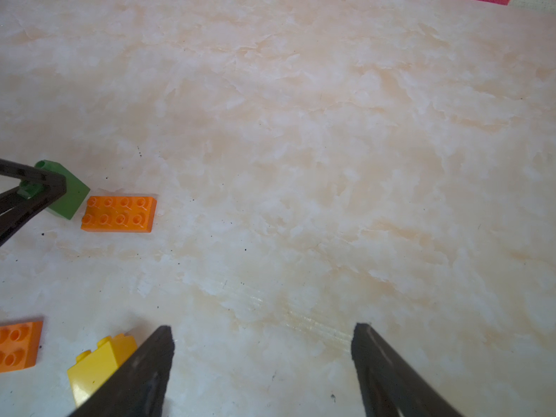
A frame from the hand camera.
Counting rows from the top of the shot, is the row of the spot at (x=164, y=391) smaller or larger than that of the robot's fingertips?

The row number is larger for the spot at (x=164, y=391).

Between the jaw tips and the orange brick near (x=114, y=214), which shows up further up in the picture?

The orange brick near (x=114, y=214) is further up in the picture.

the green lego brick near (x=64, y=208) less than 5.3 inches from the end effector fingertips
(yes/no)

no

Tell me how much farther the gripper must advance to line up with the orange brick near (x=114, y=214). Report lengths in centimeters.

Something like 13.6 centimeters.

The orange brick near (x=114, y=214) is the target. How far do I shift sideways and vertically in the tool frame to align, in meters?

The gripper should go 0.142 meters to the left and 0.021 meters down.

